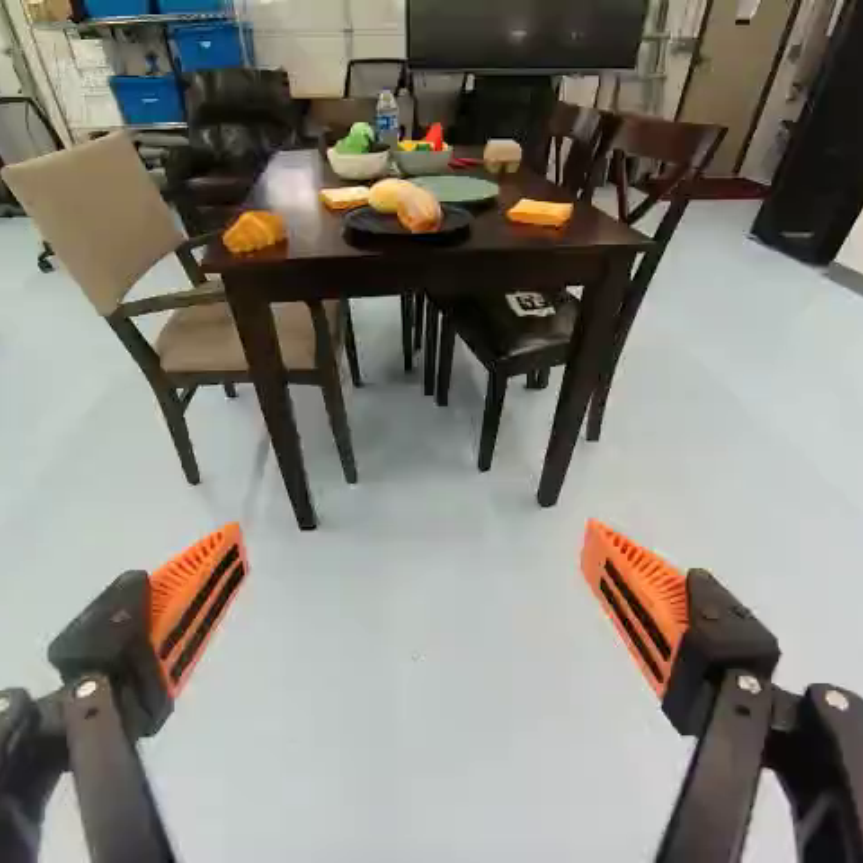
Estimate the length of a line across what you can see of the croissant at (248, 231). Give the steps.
Real size ~ 10.8 cm
Edges: (221, 236), (283, 226)
Apparent size = sqrt((283 - 221)**2 + (236 - 226)**2) = 63 px
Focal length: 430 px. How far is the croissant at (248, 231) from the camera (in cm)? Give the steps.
Depth = focal length * real size / apparent size = 430 * 10.8 / 63 = 73.7 cm
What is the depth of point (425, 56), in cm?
302.2
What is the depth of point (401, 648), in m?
0.981
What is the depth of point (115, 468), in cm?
137.7
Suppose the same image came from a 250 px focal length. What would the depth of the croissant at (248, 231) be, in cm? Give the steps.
Depth = focal length * real size / apparent size = 250 * 10.8 / 63 = 42.9 cm
